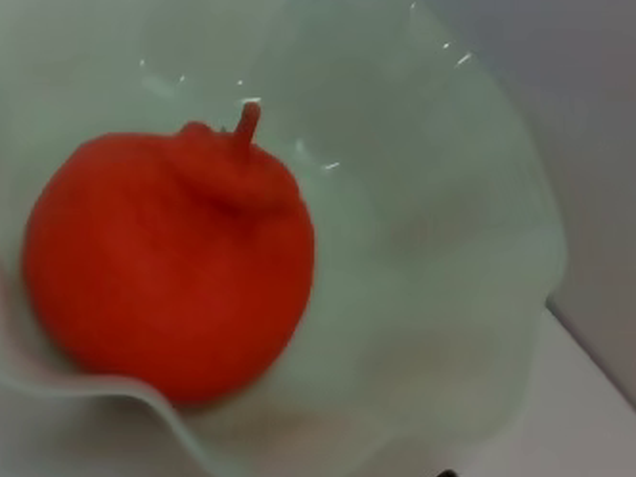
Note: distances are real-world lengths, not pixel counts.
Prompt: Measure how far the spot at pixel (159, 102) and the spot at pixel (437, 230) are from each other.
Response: approximately 10.7 cm

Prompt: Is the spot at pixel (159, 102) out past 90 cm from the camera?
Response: no

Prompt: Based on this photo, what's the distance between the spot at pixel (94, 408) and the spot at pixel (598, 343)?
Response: approximately 18.7 cm

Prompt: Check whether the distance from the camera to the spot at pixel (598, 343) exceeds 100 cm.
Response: no

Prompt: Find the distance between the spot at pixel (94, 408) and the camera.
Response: approximately 33.5 cm

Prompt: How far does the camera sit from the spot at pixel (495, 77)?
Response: approximately 41.3 cm

